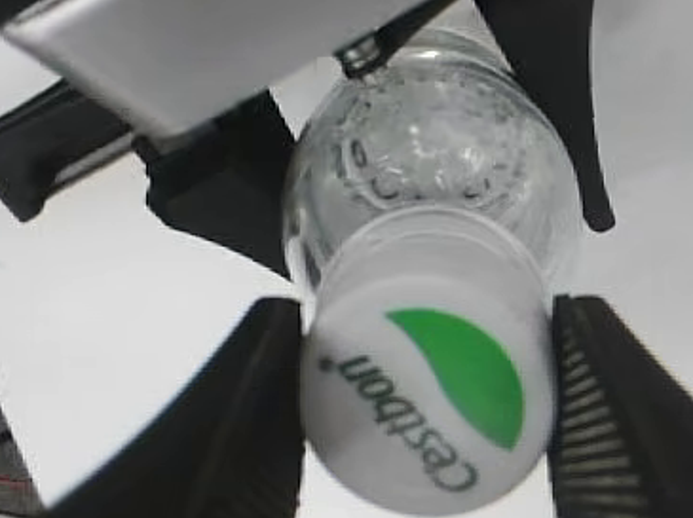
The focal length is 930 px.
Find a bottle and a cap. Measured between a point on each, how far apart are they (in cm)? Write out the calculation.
Bottle: at (431, 217), depth ≈ 12.4 cm
Cap: at (428, 346), depth ≈ 10.6 cm
Gap in the image plane ≈ 1.4 cm
Depth gap = 12.4 - 10.6 = 1.8 cm
Distance = sqrt(gap in the image plane^2 + depth gap^2) = sqrt(1.4^2 + 1.8^2) = 2.3 cm
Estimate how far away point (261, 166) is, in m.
0.193
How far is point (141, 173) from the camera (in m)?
0.293
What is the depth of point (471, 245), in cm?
11.5
